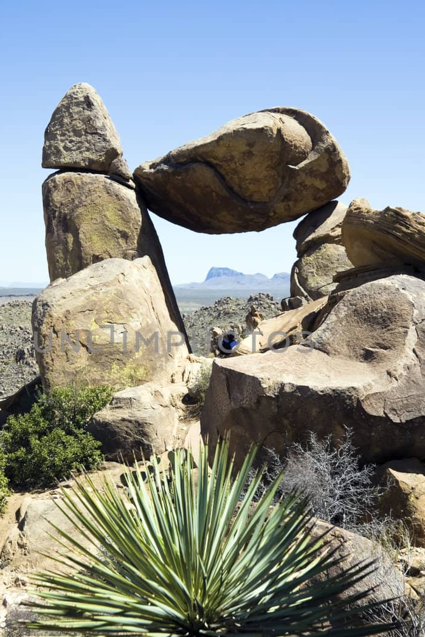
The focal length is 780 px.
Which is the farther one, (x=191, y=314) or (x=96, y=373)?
(x=191, y=314)

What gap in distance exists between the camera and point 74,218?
543 inches

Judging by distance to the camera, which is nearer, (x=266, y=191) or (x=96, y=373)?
(x=96, y=373)

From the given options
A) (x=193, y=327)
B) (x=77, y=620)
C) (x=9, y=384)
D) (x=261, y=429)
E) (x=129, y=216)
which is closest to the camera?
(x=77, y=620)

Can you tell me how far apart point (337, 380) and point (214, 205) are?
719 cm

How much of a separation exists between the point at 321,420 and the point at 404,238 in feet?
13.8

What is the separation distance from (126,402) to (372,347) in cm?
370

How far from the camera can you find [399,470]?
783 cm

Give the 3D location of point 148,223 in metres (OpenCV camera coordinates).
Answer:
(-1.20, -1.76, 14.48)

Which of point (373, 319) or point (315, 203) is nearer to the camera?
point (373, 319)

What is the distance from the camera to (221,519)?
379 cm

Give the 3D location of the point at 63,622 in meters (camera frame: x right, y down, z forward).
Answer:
(-0.65, 1.33, 3.34)

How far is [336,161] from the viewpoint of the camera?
14691mm

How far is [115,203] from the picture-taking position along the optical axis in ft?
45.7

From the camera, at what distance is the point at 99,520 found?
3.74 metres

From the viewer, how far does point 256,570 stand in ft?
11.7

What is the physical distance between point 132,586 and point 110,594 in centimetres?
11

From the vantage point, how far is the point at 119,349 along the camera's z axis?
12.1 meters

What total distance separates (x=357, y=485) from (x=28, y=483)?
461 centimetres

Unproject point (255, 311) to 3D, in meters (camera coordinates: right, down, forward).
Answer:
(0.83, -0.14, 15.46)

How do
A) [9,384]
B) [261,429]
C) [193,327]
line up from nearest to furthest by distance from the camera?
[261,429], [9,384], [193,327]

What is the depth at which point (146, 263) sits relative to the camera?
13.9 m

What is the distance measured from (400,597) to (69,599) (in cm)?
180
